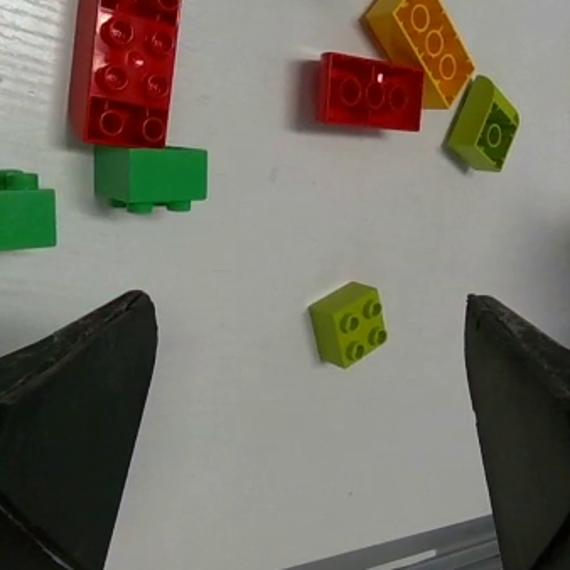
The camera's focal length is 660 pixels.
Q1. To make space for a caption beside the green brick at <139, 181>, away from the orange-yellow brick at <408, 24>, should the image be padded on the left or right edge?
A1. Left.

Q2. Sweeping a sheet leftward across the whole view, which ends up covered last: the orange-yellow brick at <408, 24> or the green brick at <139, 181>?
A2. The green brick.

